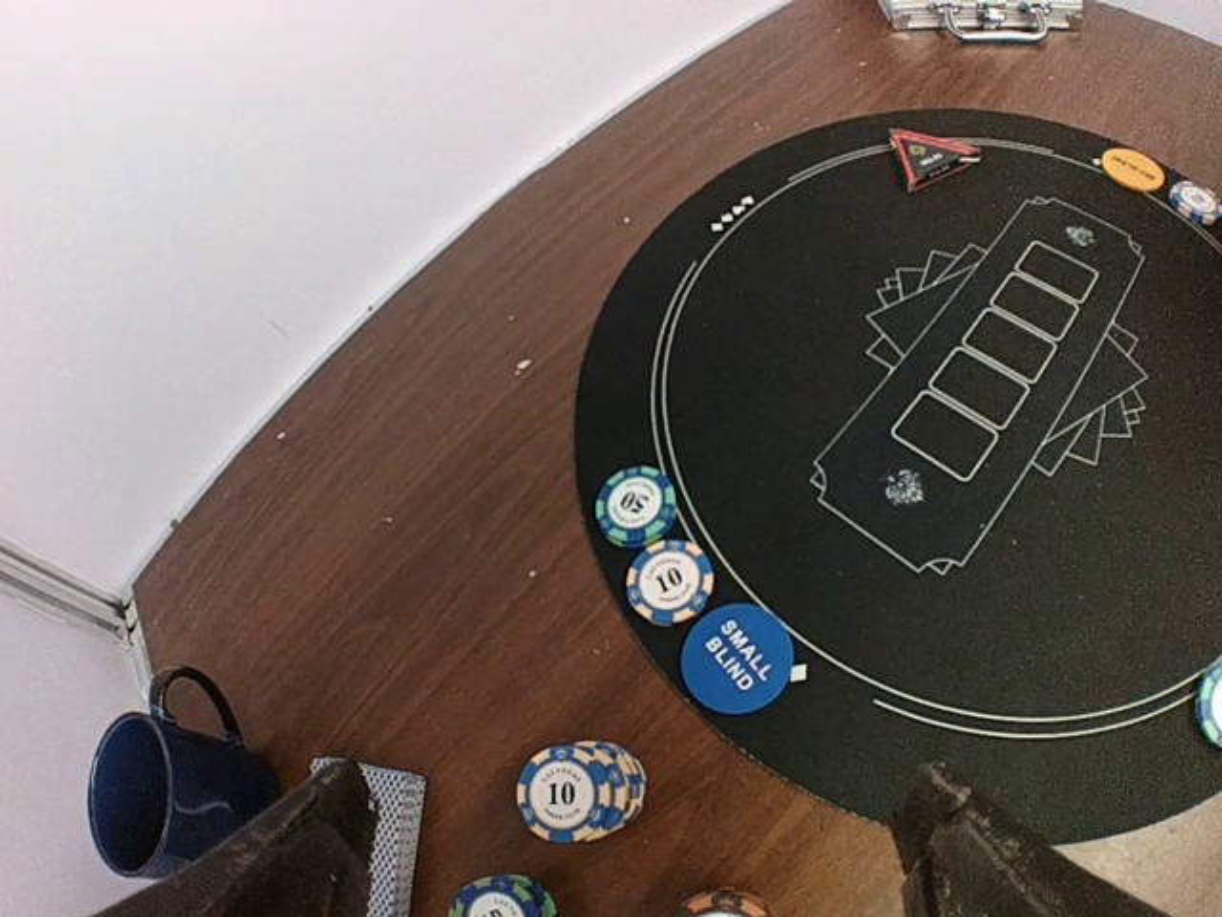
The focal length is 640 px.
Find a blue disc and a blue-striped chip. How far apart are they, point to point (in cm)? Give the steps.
Blue disc: pixel (736, 650), depth ~ 26.6 cm
Blue-striped chip: pixel (673, 572), depth ~ 29.0 cm
Difference in the image plane ~ 4.0 cm
Depth difference = 29.0 - 26.6 = 2.4 cm
Total distance = sqrt(difference in the image plane**2 + depth difference**2) = sqrt(4.0**2 + 2.4**2) = 4.7 cm
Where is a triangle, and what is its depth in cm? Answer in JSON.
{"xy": [930, 161], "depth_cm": 37.0}
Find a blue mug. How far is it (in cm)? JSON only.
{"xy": [172, 788], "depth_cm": 22.9}
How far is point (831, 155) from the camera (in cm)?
41.0
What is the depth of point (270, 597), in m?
0.375
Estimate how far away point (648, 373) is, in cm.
36.0
